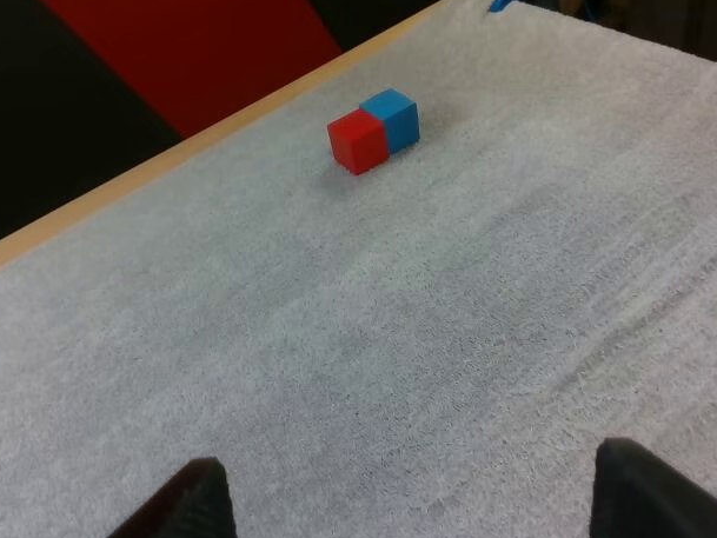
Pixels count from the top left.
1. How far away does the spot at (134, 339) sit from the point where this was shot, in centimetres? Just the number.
56.2
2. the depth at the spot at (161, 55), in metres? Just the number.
1.039
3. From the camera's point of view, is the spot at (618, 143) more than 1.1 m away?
no
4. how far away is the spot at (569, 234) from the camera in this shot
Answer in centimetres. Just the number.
56.9
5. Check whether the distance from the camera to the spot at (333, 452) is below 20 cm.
no
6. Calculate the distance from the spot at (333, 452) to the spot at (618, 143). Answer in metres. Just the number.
0.386
